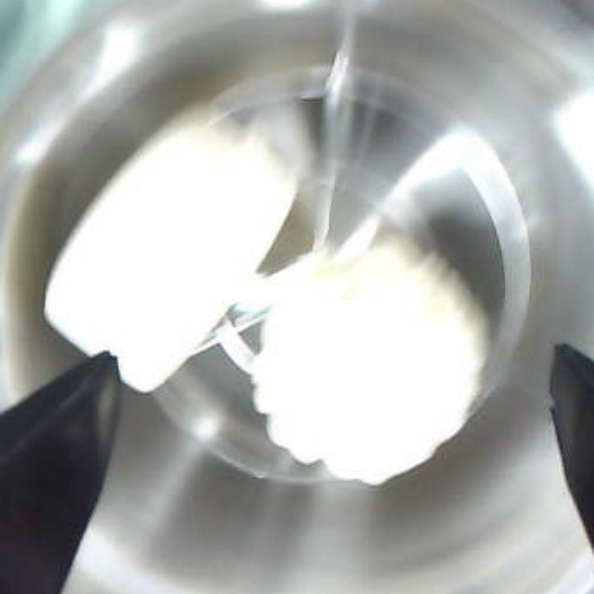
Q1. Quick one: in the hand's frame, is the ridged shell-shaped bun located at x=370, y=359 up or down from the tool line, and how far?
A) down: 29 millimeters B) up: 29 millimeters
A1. A)

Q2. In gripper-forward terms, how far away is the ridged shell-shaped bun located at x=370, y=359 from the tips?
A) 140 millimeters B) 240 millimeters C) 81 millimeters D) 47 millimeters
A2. D)

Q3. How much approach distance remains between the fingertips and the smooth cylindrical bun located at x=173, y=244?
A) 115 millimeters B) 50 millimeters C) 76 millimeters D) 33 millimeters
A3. B)

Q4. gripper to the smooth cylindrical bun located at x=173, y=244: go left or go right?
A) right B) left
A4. B)

